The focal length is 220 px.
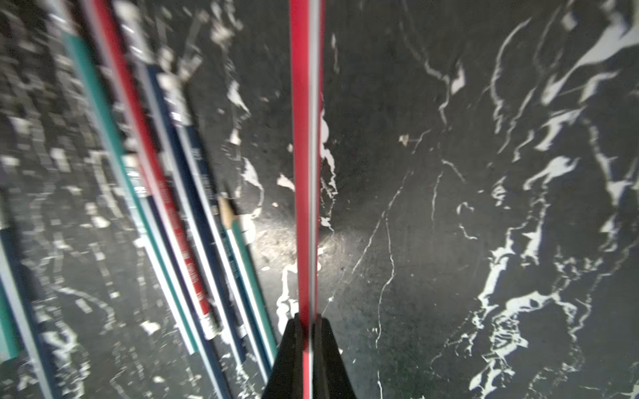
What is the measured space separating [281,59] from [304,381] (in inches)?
4.33

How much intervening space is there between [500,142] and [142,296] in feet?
0.71

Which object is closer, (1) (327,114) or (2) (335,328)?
(1) (327,114)

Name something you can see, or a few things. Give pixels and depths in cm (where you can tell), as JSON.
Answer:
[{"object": "black marble table", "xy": [449, 241], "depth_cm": 12.3}, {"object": "red pencil", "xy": [306, 155]}]

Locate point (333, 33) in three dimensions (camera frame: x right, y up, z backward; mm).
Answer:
(10, 65, -92)

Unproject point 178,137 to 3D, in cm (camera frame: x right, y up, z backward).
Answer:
(-6.2, 2.8, -10.5)

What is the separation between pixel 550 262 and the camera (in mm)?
125

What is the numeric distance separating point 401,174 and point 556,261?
0.10 meters

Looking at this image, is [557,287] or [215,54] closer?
[215,54]

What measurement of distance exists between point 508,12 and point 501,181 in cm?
6.6

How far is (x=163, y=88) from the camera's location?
9.7cm

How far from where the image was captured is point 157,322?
5.87 inches

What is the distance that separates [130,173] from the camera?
4.26 inches

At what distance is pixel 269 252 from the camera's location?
0.13 meters

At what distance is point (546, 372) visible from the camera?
0.15 metres

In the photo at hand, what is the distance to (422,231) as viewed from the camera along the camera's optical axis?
0.397 ft

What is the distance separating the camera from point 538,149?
105 millimetres

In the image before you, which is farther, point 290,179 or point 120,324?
point 120,324
